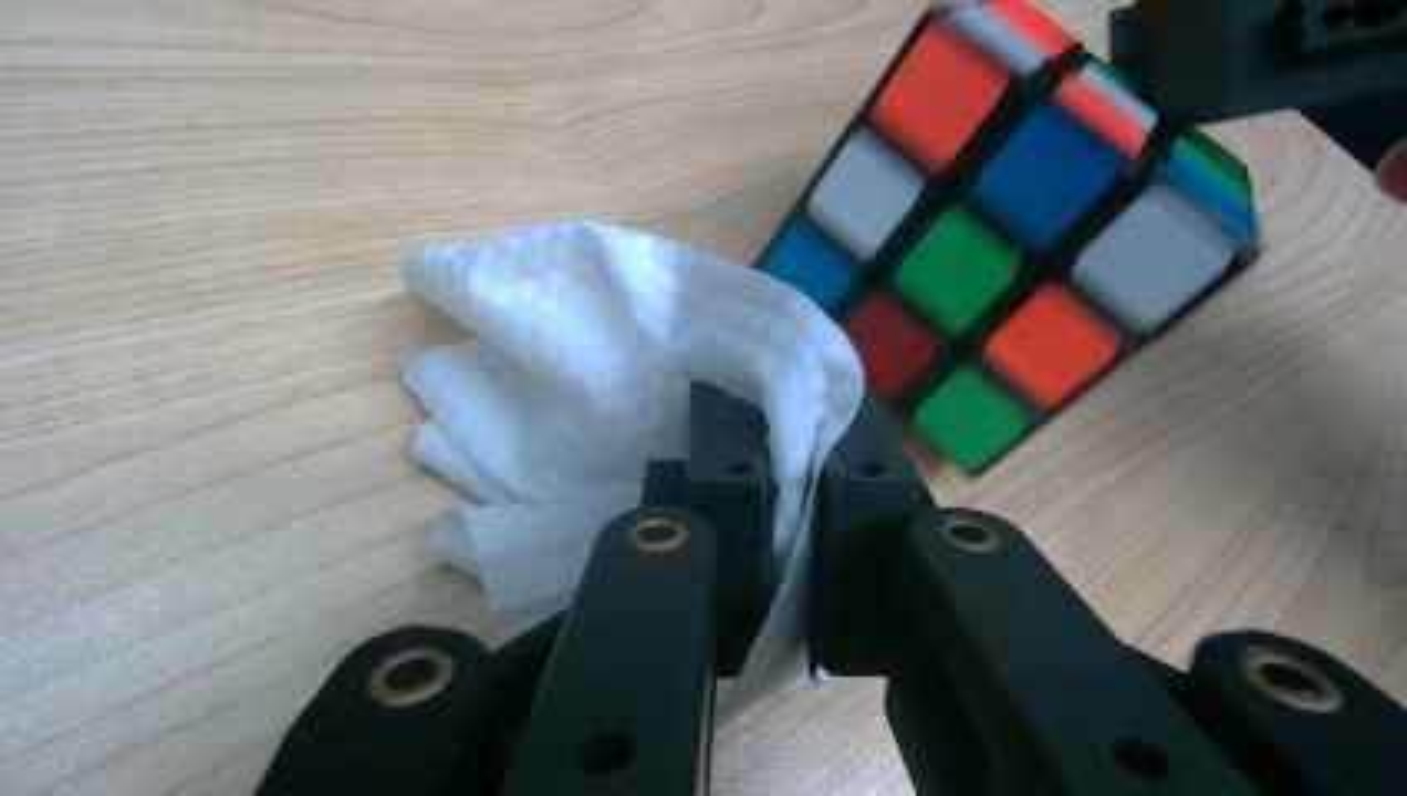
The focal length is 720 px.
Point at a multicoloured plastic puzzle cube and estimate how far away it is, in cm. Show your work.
Pixel: (1017, 223)
Endpoints: (868, 101), (1135, 350)
Apparent size = √((1135 − 868)² + (350 − 101)²) = 365 px
Actual size ≈ 5.7 cm
Distance = focal length × actual size ÷ apparent size = 720 × 5.7 ÷ 365 = 11.2 cm
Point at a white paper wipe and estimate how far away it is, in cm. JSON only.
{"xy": [612, 316], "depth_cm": 9.7}
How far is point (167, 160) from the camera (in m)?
0.123
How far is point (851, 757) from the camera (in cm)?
10.5
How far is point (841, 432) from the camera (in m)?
0.083
